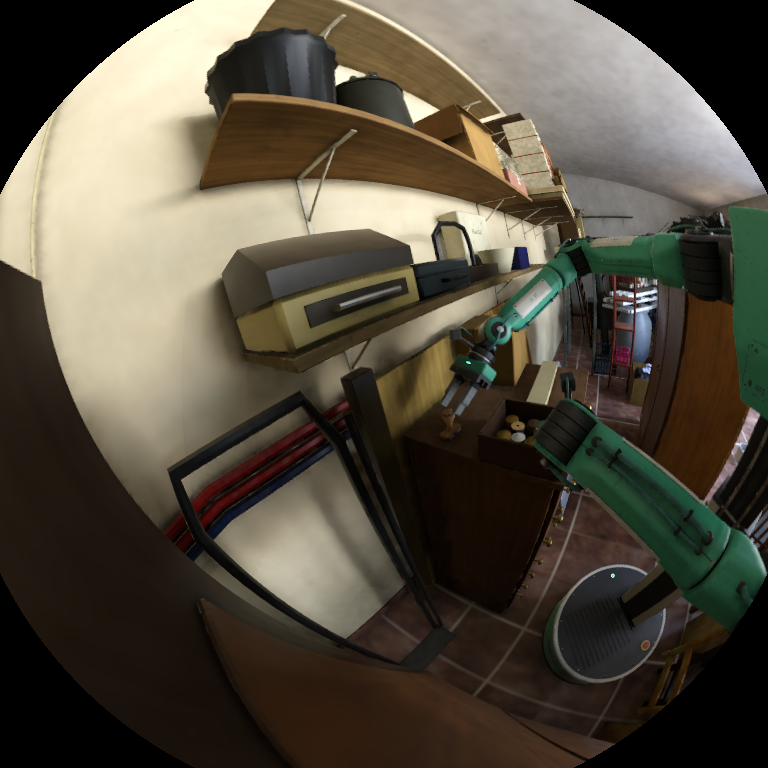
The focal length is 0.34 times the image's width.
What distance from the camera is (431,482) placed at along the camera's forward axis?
0.701 metres

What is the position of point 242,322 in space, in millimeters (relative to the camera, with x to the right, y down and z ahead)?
(-255, -111, 409)

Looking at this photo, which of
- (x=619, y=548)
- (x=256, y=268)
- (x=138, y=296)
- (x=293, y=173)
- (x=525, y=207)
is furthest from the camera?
(x=525, y=207)

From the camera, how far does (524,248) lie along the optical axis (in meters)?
0.936

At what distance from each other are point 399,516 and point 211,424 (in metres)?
0.548

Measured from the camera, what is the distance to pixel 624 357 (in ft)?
6.626

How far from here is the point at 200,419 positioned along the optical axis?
1.412 feet

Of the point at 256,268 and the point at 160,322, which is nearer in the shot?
the point at 256,268

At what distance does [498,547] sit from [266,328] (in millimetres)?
816

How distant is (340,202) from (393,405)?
579mm

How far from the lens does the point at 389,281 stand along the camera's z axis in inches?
15.40

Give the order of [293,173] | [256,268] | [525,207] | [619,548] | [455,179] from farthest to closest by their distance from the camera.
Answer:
[525,207] → [619,548] → [455,179] → [293,173] → [256,268]

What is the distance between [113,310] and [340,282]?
44.1 cm

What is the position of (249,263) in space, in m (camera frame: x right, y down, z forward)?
(-0.177, -0.159, 0.283)

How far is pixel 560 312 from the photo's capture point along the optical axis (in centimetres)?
337.1

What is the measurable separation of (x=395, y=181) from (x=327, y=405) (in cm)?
73.6

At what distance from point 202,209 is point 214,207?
27 mm

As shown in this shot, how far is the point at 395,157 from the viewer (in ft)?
1.565

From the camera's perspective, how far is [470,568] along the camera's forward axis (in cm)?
79.6

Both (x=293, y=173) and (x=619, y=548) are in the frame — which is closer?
(x=293, y=173)

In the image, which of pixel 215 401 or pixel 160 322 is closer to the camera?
pixel 160 322

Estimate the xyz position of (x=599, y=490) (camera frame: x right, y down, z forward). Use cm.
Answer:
(22.4, 11.1, 18.6)

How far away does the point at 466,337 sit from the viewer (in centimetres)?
79.3
